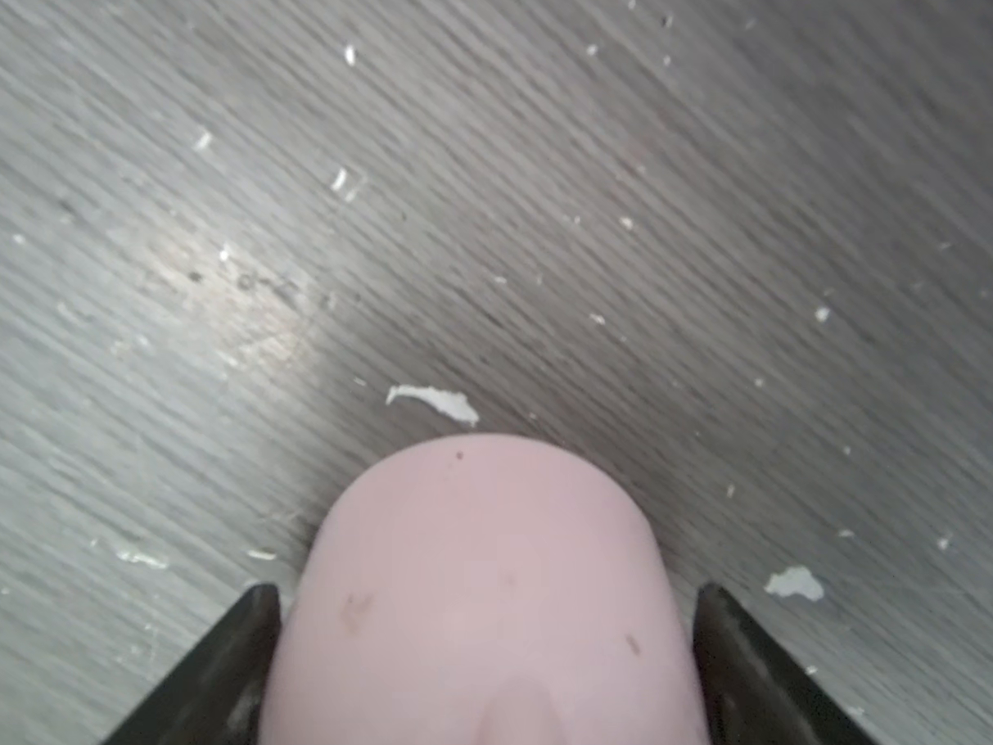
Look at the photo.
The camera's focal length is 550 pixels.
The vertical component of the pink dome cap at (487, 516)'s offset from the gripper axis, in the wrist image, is 1.0 inches up.
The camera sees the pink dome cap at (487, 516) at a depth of 3.1 inches.
